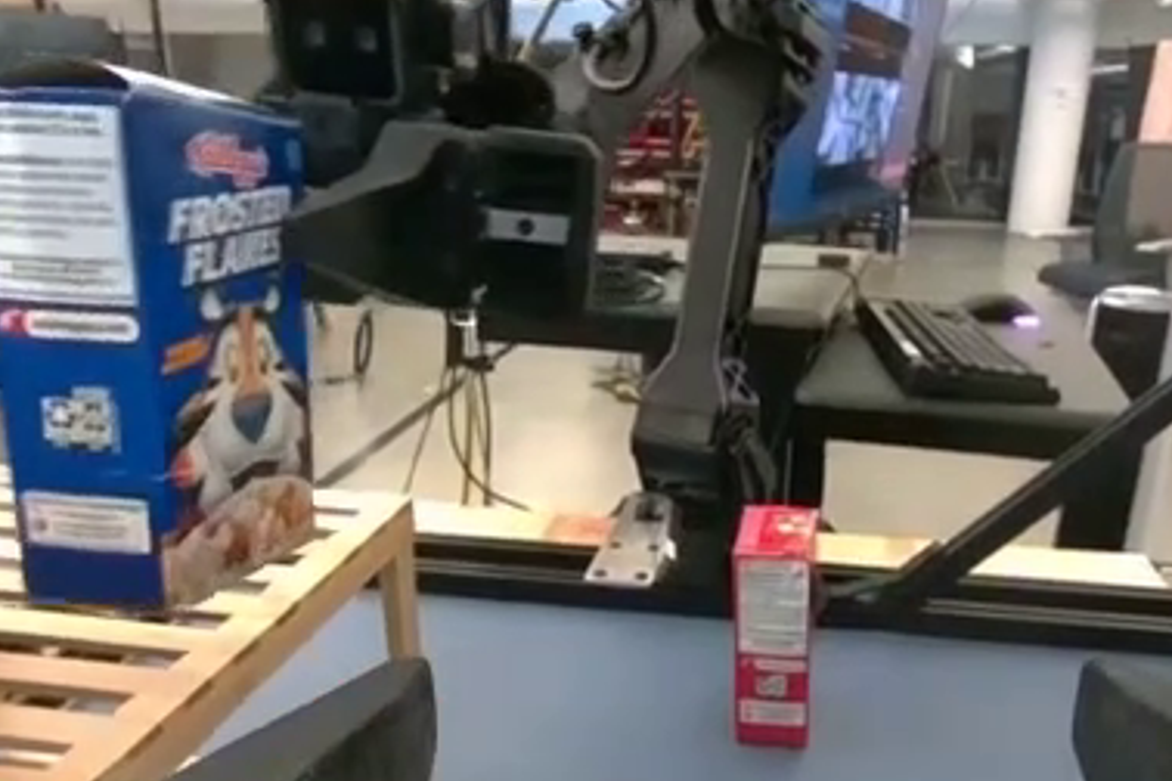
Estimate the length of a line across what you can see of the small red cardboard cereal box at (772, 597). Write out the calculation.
Actual size ≈ 13.4 cm
Endpoints: (765, 745), (777, 507)
Size in the image = √((777 - 765)² + (745 - 507)²) = 238 px
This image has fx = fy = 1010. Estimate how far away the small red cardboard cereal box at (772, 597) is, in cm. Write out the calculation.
Depth = focal length · actual size / size in the image = 1010 · 13.4 / 238 = 56.9 cm
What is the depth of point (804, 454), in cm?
108.9
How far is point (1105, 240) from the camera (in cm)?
479.4
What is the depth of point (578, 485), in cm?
305.7
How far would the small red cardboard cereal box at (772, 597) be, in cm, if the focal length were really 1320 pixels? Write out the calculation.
Depth = focal length · actual size / size in the image = 1320 · 13.4 / 238 = 74.3 cm
